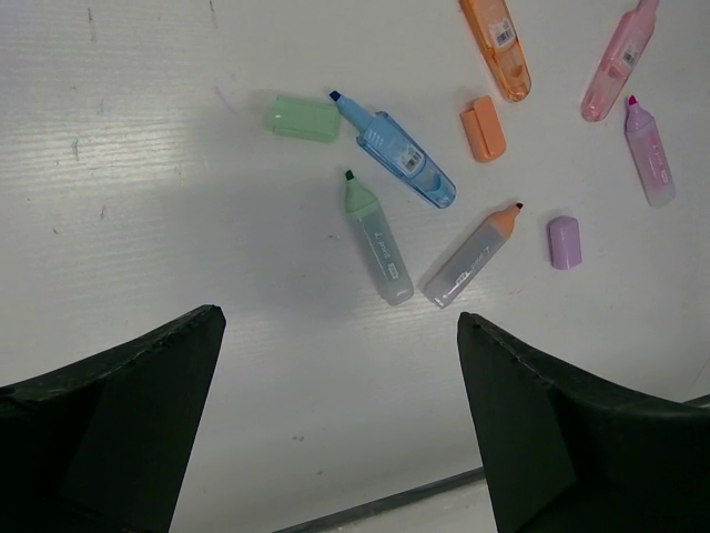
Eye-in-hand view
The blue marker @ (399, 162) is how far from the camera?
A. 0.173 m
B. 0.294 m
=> B.
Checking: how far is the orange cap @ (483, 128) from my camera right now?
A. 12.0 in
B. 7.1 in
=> A.
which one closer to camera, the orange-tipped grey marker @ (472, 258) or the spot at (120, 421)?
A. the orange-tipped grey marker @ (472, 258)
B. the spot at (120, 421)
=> B.
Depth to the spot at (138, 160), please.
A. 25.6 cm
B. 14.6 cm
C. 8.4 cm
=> A.
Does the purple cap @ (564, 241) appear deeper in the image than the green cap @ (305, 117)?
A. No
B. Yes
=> B.
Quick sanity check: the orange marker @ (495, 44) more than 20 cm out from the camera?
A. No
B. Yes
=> B.
